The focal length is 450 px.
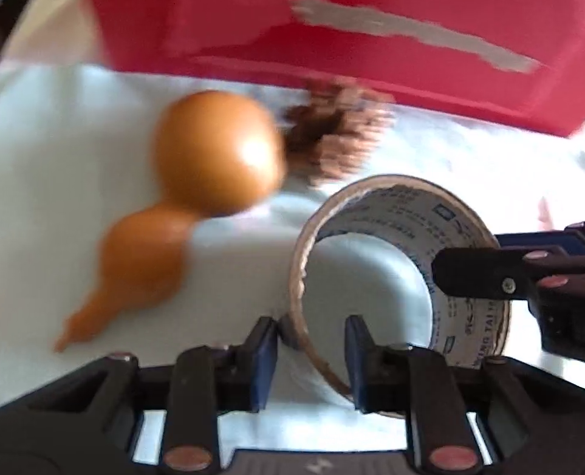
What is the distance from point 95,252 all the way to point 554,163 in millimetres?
271

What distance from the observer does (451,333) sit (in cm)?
17.9

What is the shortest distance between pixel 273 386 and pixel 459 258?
10.2cm

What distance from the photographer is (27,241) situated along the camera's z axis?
21.0cm

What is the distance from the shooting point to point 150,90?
0.24 m

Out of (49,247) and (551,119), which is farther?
(551,119)

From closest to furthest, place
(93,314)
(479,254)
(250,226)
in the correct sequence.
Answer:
1. (479,254)
2. (93,314)
3. (250,226)

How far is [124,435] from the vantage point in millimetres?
79

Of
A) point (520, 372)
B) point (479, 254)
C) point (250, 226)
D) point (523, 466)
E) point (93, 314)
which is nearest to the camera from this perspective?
point (523, 466)

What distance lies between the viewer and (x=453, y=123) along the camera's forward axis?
0.25 m

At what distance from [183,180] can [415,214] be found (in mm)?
94

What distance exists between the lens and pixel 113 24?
202 millimetres

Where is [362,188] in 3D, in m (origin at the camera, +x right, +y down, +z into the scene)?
(0.024, -0.016, 0.151)

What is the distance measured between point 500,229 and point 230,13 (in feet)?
0.59

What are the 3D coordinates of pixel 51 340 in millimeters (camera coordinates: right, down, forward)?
(-119, 51, 196)

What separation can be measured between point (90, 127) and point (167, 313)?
114 mm

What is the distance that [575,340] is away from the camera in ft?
0.31

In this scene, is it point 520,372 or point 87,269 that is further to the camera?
point 87,269

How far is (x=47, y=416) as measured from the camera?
2.61 inches

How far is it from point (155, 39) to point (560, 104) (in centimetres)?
22.9

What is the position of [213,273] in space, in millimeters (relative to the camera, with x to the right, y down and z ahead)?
(-37, 17, 212)

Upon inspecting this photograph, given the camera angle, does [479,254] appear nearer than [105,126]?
Yes

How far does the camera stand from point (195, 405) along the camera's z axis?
79 millimetres
